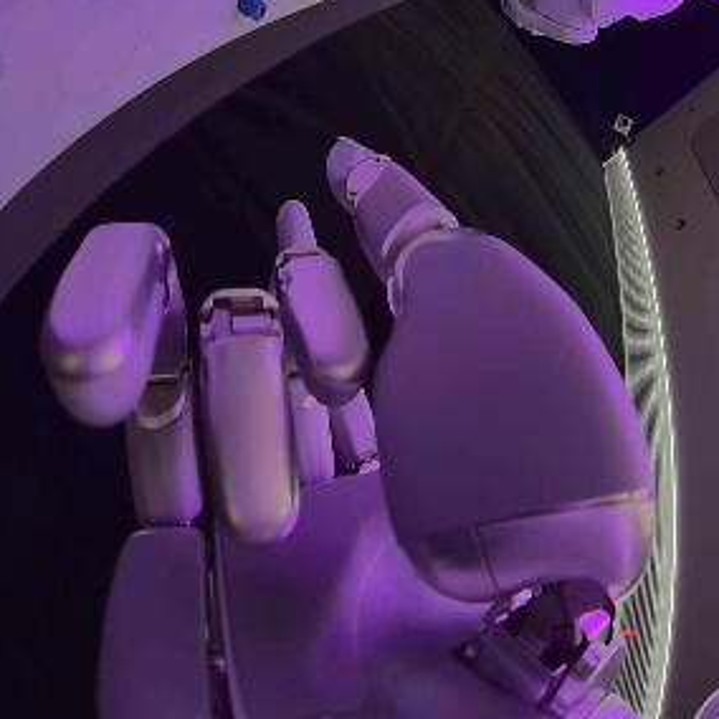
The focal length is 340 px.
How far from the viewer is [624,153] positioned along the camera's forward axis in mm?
2254

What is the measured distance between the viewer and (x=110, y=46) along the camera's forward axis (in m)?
0.143

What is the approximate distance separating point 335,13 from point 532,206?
4.174 feet

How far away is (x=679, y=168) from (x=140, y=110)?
312.7cm

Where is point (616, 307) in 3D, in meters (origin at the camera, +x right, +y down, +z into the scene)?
(1.816, -0.215, 1.972)

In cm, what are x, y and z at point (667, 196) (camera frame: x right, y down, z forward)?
(234.5, -87.3, 177.2)

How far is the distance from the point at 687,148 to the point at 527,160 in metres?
1.729

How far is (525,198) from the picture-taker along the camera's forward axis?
4.326 ft

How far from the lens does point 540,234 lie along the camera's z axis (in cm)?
136.1

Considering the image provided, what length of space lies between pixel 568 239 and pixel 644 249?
3.668 feet

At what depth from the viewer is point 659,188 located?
1852 mm

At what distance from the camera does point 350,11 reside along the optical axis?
0.446 metres

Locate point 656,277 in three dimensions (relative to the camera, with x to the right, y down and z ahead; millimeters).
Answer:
(2138, -366, 1829)

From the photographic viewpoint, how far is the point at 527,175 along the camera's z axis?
4.514 ft

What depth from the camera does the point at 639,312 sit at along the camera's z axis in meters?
1.932

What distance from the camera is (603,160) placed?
7.993ft
